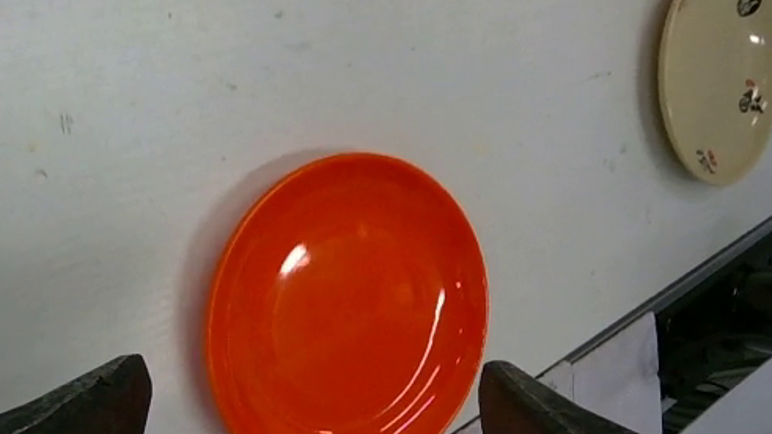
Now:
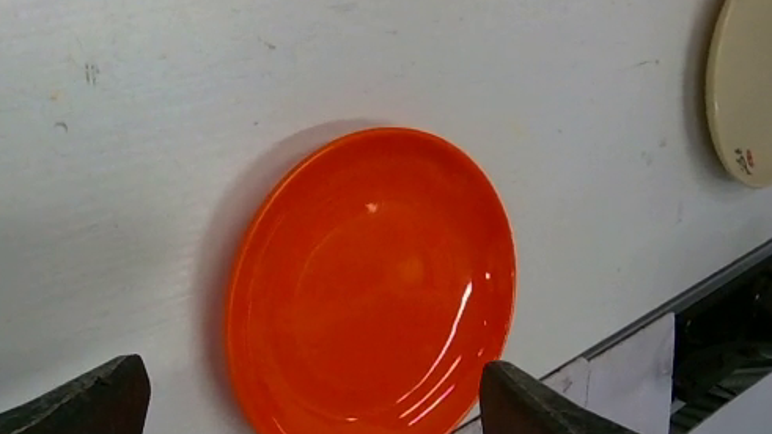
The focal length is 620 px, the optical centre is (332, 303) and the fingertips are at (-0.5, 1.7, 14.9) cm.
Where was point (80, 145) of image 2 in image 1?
[60, 190]
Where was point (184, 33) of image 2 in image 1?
[150, 81]
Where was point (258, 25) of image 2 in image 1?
[219, 69]
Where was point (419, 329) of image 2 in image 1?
[395, 341]
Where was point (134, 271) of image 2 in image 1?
[117, 303]
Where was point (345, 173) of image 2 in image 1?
[310, 198]
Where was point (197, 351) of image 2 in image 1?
[183, 376]
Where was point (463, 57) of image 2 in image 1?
[417, 83]
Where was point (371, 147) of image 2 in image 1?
[334, 172]
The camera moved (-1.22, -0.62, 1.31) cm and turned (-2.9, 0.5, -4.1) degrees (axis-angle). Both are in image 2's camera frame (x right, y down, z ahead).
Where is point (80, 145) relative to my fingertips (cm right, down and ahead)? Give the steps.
In image 1: (60, 190)
Lens distortion: small
Corrected for the turn = (60, 190) rotated by (2.9, -0.5, 4.1) degrees = (60, 137)
Parallax in x = 60 - 80 = -20 px
Pixels from centre = 60 - 332 = -272 px
Depth = (focal length * move right - pixels from centre * move ahead) / parallax = (620 * (-1.22) - (-272) * 1.31) / (-20) = (-756.4 - (-356.32)) / (-20) = -400.08 / (-20) = 20.0 cm
Right of the camera = (x - centre x) * depth / focal length = (80 - 332) * 20.0 / 620 = -8.1 cm
Down from the camera = (y - centre y) * depth / focal length = (145 - 303) * 20.0 / 620 = -5.1 cm
From the fingertips = (right, down, depth) - fingertips = (-8.1, -5.1, 20.0) - (-0.5, 1.7, 14.9) = (-7.6, -6.8, 5.1) cm
Between the fingers? no
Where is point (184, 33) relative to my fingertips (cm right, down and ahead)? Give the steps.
In image 1: (150, 81)
Lens distortion: small
Corrected for the turn = (150, 81) rotated by (2.9, -0.5, 4.1) degrees = (158, 31)
Parallax in x = 158 - 184 = -26 px
Pixels from centre = 158 - 332 = -174 px
Depth = (focal length * move right - pixels from centre * move ahead) / parallax = (620 * (-1.22) - (-174) * 1.31) / (-26) = (-756.4 - (-227.94)) / (-26) = -528.46 / (-26) = 20.3 cm
Right of the camera = (x - centre x) * depth / focal length = (184 - 332) * 20.3 / 620 = -4.8 cm
Down from the camera = (y - centre y) * depth / focal length = (33 - 303) * 20.3 / 620 = -8.8 cm
From the fingertips = (right, down, depth) - fingertips = (-4.8, -8.8, 20.3) - (-0.5, 1.7, 14.9) = (-4.3, -10.5, 5.4) cm
Between the fingers? no
